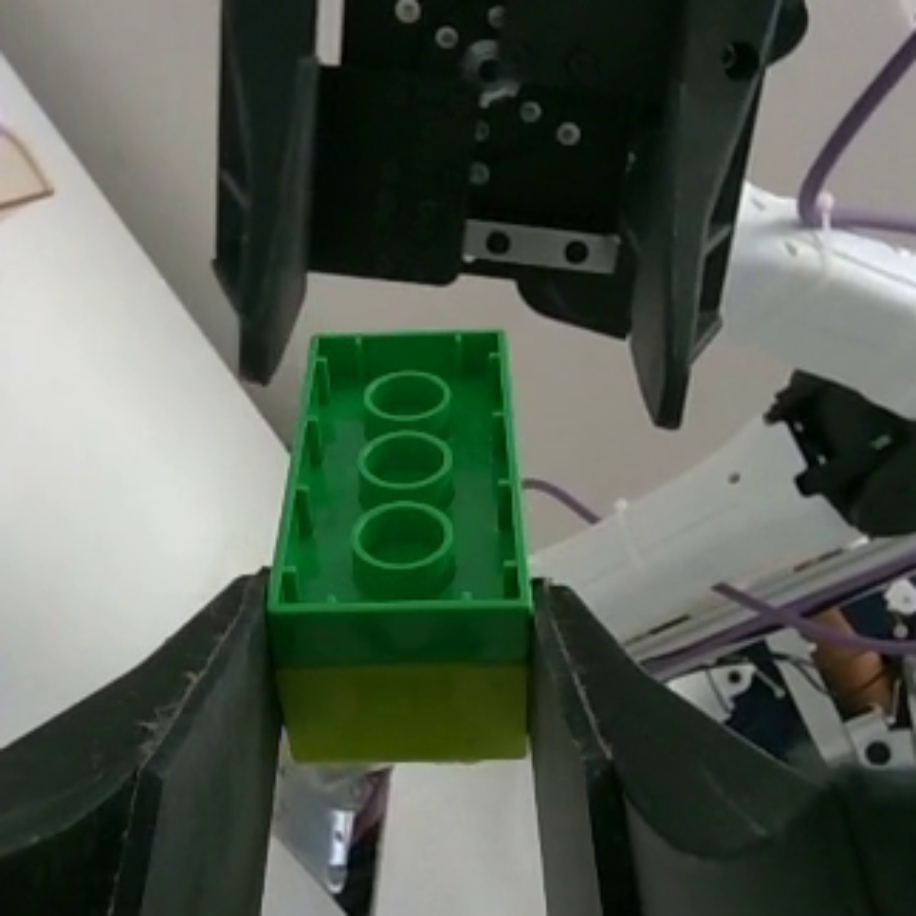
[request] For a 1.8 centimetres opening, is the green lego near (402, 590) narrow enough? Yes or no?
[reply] no
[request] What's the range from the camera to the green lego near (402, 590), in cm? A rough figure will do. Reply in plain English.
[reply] Its depth is about 13 centimetres.
